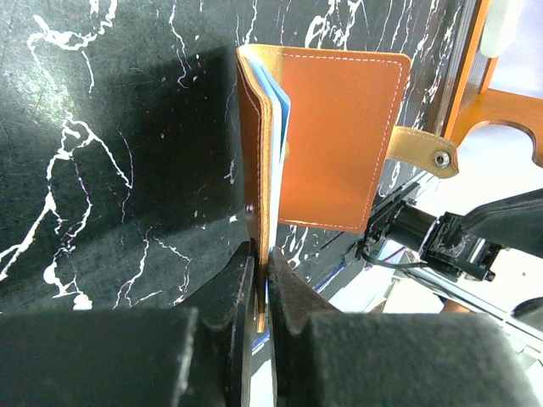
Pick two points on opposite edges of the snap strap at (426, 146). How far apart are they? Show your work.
Real size ≈ 2.0 cm
Edge pixels: (419, 168), (431, 133)
Size in the image = √((431 − 419)² + (168 − 133)²) = 37 px
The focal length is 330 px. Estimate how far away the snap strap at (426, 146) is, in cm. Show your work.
Depth = focal length × real size ÷ size in the image = 330 × 2.0 ÷ 37 = 17.8 cm
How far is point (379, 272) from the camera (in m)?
0.677
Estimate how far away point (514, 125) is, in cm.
53.7
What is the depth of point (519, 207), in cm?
15.4
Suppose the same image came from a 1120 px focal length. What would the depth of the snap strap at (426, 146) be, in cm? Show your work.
Depth = focal length × real size ÷ size in the image = 1120 × 2.0 ÷ 37 = 60.5 cm
